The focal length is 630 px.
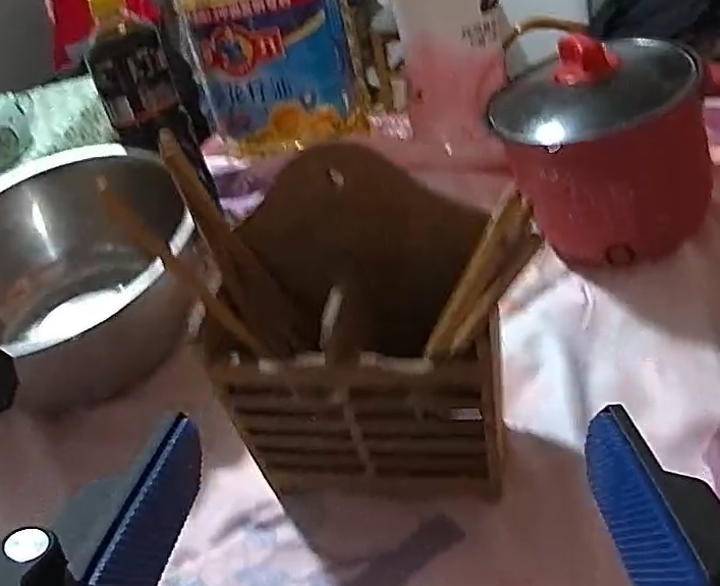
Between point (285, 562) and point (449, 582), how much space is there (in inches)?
3.75

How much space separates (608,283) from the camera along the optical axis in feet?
1.469

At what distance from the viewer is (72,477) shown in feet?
1.357

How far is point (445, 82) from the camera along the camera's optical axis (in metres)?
0.537

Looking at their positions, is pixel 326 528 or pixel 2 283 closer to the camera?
pixel 326 528

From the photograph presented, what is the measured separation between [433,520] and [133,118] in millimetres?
438

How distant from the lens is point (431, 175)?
0.598m

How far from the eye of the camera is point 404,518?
34.7cm

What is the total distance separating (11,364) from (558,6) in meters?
2.594

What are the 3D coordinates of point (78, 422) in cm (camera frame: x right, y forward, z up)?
(-22.3, 45.5, -10.4)

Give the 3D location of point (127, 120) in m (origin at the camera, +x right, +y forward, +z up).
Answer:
(-0.220, 0.547, 0.159)

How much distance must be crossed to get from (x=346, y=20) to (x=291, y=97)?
102 mm

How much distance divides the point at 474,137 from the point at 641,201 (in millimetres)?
207

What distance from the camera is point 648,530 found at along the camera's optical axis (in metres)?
0.097

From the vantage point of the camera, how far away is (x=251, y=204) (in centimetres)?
64.8

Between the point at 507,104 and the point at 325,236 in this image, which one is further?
the point at 507,104

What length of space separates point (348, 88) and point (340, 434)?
1.322 ft

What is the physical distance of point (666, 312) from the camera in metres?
0.411

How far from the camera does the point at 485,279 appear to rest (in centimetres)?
22.1

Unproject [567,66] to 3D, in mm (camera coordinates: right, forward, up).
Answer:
(150, 418, 164)

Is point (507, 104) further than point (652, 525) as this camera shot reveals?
Yes

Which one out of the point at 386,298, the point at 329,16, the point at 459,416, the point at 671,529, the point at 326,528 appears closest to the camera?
the point at 671,529

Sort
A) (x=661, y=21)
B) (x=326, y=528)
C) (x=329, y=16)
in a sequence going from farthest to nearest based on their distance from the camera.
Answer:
(x=661, y=21), (x=329, y=16), (x=326, y=528)
